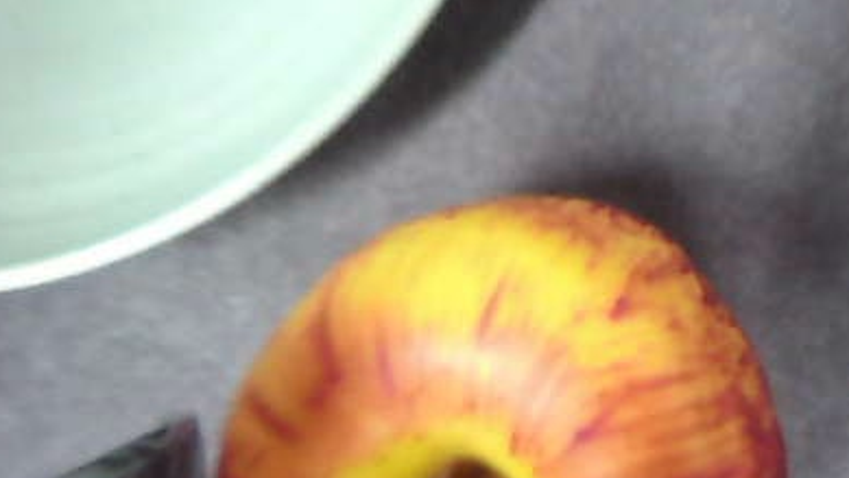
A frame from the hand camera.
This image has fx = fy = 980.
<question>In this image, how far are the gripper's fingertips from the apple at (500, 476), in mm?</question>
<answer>22 mm away.</answer>
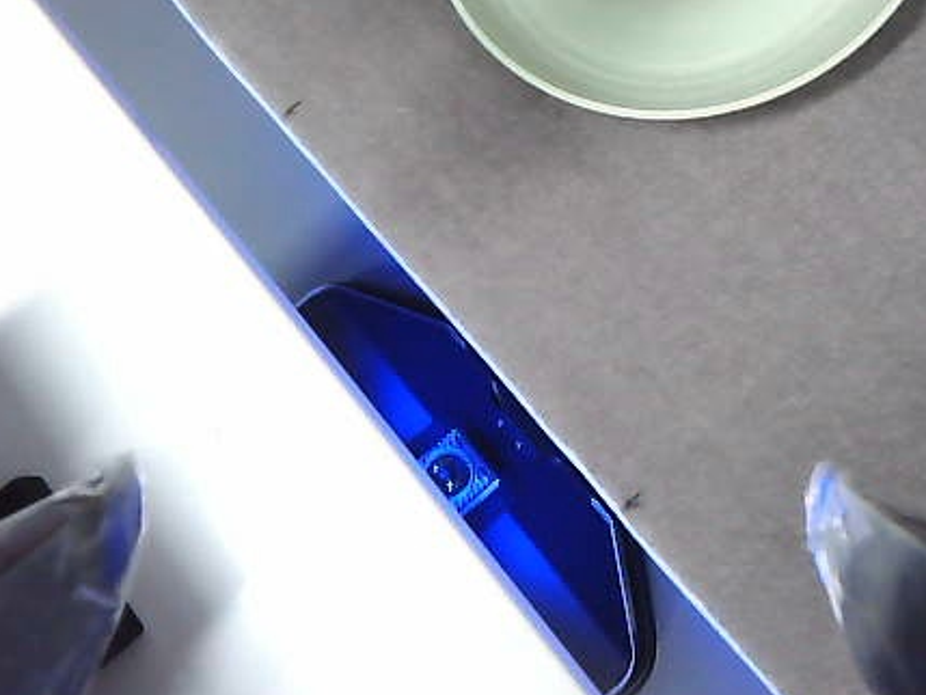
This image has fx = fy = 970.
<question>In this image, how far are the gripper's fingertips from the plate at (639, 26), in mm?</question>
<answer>307 mm away.</answer>
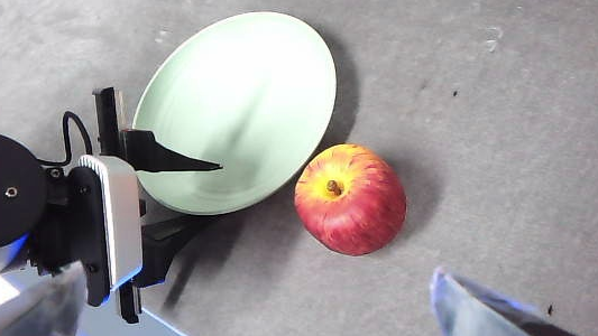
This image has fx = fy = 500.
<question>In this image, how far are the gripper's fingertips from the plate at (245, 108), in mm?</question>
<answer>346 mm away.</answer>
